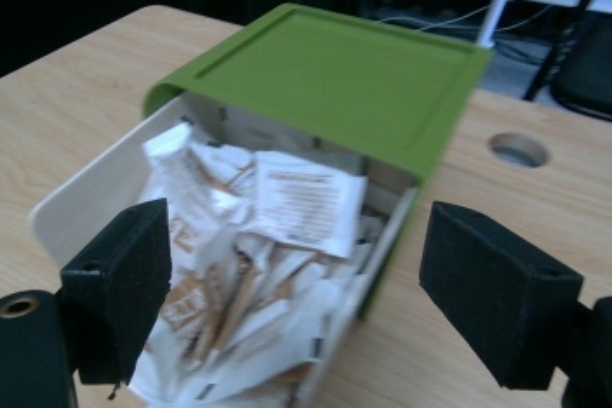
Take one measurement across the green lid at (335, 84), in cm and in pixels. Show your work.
Real size: about 13.7 cm
Endpoints: (205, 53), (458, 115)
Size in pixels = sqrt((458 - 205)^2 + (115 - 53)^2) = 260 px
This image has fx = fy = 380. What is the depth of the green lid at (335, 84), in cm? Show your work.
Depth = focal length * real size / size in pixels = 380 * 13.7 / 260 = 20.0 cm
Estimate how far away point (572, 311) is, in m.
0.065
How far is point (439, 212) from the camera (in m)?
0.091
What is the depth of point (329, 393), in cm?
21.3
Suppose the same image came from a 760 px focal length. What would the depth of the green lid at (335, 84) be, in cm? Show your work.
Depth = focal length * real size / size in pixels = 760 * 13.7 / 260 = 40.0 cm
